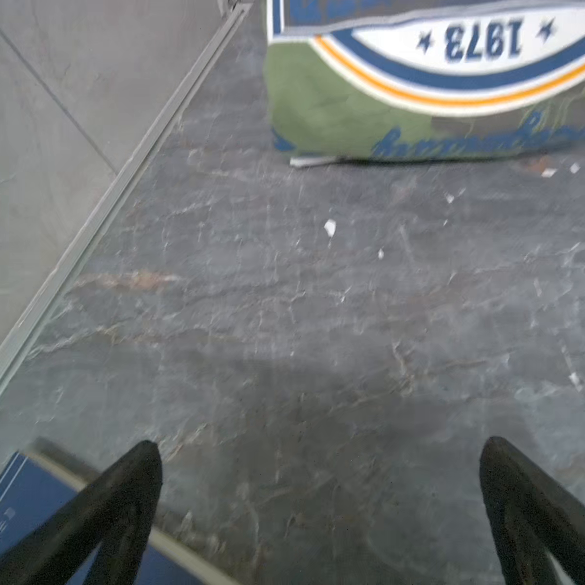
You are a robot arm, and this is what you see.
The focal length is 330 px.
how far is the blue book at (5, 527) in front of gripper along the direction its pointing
1.9 cm
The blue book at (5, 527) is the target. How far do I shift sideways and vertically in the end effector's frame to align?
left 13.0 cm, down 5.9 cm
